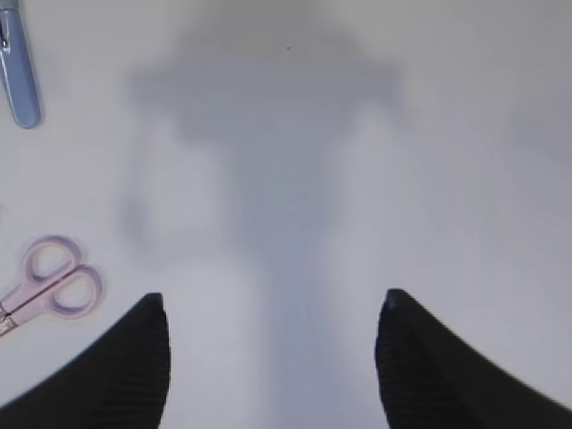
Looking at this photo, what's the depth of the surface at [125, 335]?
94mm.
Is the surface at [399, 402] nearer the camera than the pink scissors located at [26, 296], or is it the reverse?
The surface at [399, 402].
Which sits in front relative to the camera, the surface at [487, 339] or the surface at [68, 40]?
The surface at [68, 40].
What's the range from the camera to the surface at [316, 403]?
333mm.
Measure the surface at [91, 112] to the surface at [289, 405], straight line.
229mm.
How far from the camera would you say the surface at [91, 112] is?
299mm.
